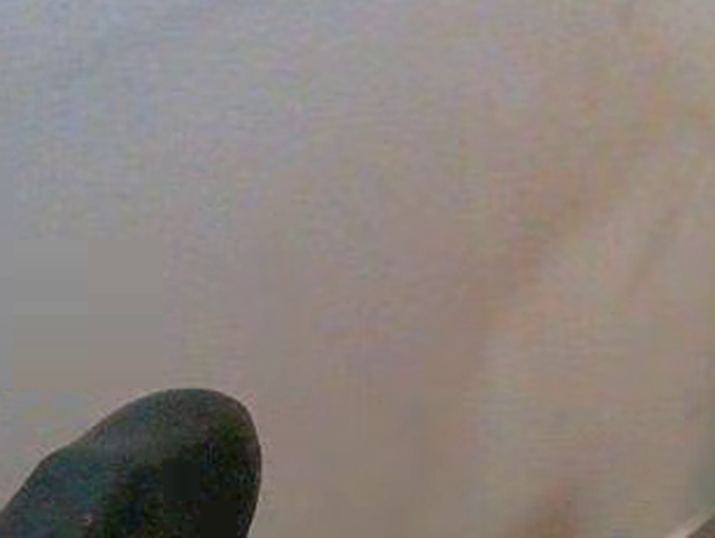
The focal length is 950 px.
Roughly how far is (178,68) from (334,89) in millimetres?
60

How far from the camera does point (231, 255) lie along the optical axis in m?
0.356

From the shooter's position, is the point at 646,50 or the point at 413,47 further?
the point at 646,50

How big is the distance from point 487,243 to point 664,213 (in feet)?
0.446

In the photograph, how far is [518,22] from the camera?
37.6 cm

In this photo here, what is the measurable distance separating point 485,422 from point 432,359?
0.271 feet

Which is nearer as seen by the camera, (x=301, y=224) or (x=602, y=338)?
(x=301, y=224)

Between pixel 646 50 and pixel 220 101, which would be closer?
pixel 220 101

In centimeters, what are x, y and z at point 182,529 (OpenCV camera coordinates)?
(-1.5, 2.3, 8.3)

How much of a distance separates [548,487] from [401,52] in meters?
0.368

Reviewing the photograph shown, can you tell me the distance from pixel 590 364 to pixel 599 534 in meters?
0.236

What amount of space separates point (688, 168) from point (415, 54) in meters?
0.218

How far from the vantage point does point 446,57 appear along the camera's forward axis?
364 mm

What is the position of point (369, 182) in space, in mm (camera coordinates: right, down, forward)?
(5, -33, 376)

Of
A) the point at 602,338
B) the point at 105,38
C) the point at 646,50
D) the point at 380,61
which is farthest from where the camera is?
the point at 602,338

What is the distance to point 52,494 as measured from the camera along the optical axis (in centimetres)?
7.2

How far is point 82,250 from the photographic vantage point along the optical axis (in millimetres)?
320

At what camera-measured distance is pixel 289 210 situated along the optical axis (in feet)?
1.184

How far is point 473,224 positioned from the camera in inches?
16.74

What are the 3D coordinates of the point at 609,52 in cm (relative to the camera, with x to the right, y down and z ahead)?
(11.1, -9.6, 41.6)

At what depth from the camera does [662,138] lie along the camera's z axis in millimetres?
474

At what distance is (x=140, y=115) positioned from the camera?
0.307 m

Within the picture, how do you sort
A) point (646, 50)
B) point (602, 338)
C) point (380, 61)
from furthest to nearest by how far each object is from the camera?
point (602, 338) → point (646, 50) → point (380, 61)
